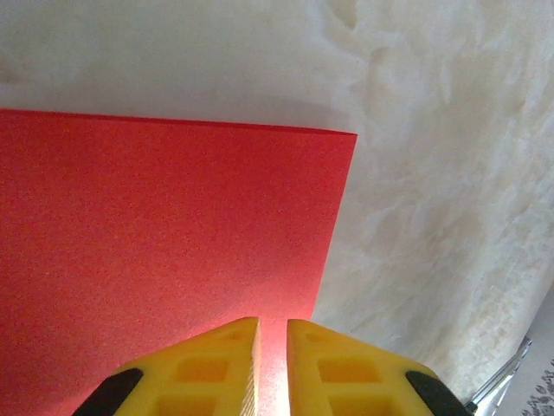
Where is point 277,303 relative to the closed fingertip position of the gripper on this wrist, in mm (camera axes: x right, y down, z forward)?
(1, -1, 28)

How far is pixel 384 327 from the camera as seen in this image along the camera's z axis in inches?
7.73

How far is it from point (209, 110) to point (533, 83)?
0.669ft

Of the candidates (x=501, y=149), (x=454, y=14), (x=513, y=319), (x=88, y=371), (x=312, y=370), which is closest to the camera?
(x=312, y=370)

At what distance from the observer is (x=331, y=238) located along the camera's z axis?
13.4 centimetres

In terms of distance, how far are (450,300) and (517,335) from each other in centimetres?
34.0

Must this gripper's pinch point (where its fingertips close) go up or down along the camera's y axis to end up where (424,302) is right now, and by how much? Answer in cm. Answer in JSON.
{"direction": "down", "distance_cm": 2.5}

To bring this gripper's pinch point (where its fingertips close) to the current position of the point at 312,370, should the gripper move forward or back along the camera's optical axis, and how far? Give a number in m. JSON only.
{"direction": "back", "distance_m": 0.029}

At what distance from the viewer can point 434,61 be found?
13.0 cm

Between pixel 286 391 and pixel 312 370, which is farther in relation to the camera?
pixel 286 391

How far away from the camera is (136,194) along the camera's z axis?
0.255 feet

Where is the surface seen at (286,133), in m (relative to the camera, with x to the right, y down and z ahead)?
(0.004, -0.021, 0.094)

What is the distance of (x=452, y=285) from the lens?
23.8cm

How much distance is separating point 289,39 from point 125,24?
0.04 metres

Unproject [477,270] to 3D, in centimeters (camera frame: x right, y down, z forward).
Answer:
(15.9, 4.6, 26.1)

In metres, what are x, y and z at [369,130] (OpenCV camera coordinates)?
(0.035, -0.029, 0.123)

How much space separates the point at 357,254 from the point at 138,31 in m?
0.12

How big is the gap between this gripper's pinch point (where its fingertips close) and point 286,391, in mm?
80

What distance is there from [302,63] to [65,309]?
0.289 feet

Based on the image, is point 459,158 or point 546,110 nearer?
point 459,158

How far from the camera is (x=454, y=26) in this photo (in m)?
0.13

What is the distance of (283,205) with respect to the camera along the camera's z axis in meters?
0.10

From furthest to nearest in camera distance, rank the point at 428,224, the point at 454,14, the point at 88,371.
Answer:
the point at 428,224
the point at 454,14
the point at 88,371

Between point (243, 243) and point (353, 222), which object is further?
point (353, 222)

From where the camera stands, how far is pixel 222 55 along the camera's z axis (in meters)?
0.08

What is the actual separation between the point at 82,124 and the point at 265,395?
13.3cm

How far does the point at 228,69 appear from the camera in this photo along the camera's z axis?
0.08m
